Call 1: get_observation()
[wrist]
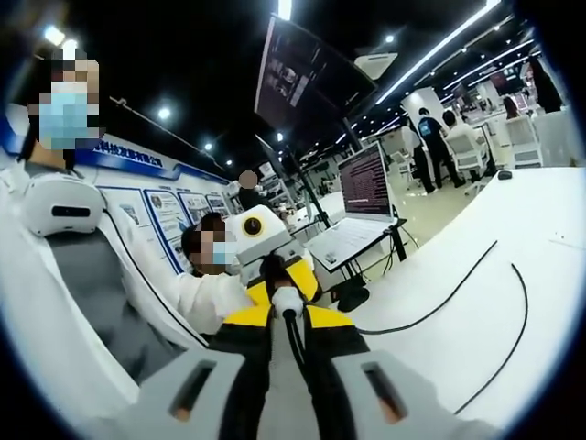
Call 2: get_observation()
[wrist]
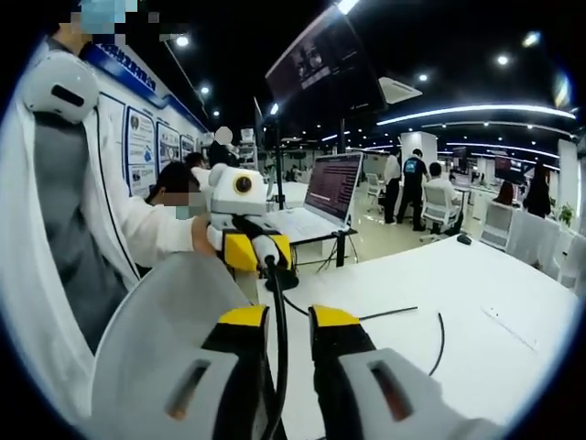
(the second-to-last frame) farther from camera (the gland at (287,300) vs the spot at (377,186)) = the spot at (377,186)
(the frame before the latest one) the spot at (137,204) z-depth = 144cm
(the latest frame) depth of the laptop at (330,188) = 70cm
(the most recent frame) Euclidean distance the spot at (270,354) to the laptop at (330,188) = 57cm
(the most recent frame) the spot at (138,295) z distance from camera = 17cm
